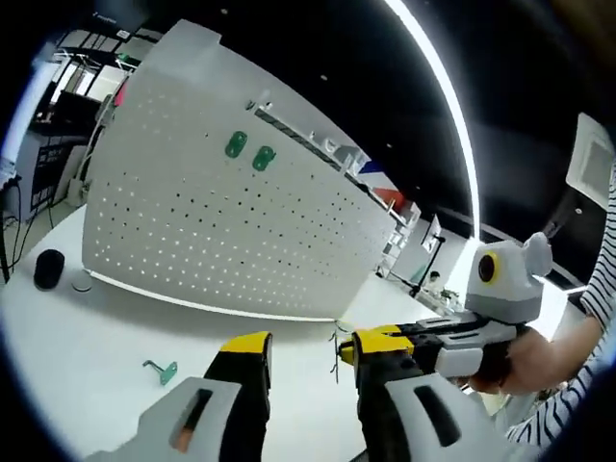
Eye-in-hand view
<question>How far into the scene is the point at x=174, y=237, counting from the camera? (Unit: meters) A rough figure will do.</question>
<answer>Estimated at 0.28 m.</answer>
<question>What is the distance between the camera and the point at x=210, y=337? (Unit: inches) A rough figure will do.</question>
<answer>Looks like 12 in.</answer>
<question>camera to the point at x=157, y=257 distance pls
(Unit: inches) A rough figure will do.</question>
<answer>The point at x=157, y=257 sits about 11 in away.</answer>
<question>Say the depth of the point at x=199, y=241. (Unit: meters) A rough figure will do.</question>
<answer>It's about 0.31 m away.</answer>
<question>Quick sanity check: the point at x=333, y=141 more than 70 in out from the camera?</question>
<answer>Yes</answer>
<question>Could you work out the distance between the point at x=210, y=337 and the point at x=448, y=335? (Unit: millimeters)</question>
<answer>Just about 353 mm.</answer>
